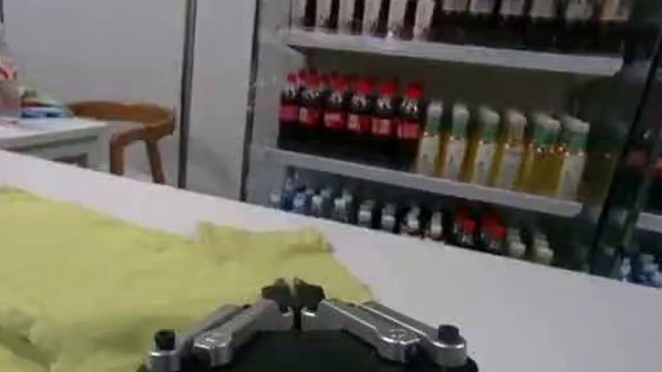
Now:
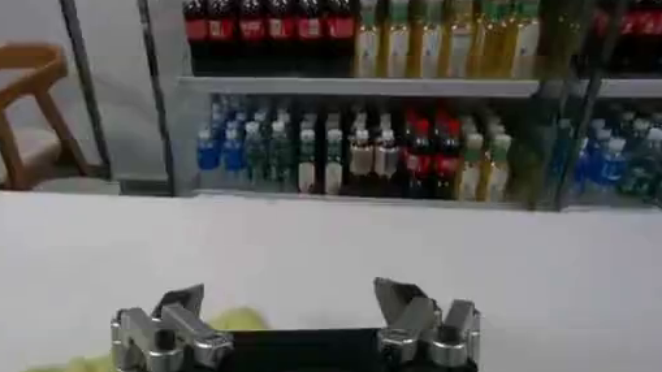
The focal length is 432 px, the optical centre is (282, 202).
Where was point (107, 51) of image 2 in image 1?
[208, 122]
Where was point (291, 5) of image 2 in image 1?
[369, 107]
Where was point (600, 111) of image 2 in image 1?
[648, 246]
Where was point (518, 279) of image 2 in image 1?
[497, 292]
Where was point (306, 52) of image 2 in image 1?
[374, 145]
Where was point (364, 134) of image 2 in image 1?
[415, 224]
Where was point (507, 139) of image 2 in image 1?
[550, 253]
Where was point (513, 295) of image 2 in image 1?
[489, 299]
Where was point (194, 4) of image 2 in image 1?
[290, 93]
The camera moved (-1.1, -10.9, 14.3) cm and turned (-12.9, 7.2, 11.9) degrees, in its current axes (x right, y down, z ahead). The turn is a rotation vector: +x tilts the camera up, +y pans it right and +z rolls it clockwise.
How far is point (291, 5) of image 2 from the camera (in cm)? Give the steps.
In image 1: (369, 107)
Lens distortion: small
With the camera's turn undone = (369, 107) rotated by (12.9, -7.2, -11.9) degrees = (285, -11)
Shift in y = -11 - 5 = -16 px
Pixels from centre = -11 - 202 = -213 px
Depth = (focal length * move down - pixels from centre * move ahead) / shift = (432 * (-10.9) - (-213) * 14.3) / (-16) = (-4708.8 - (-3045.9)) / (-16) = -1662.9 / (-16) = 103.9 cm
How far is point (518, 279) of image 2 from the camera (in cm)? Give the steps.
In image 1: (497, 292)
Lens distortion: small
With the camera's turn undone = (497, 292) rotated by (12.9, -7.2, -11.9) degrees = (434, 154)
Shift in y = 154 - 279 = -125 px
Pixels from centre = 154 - 202 = -48 px
Depth = (focal length * move down - pixels from centre * move ahead) / shift = (432 * (-10.9) - (-48) * 14.3) / (-125) = (-4708.8 - (-686.4)) / (-125) = -4022.4 / (-125) = 32.2 cm
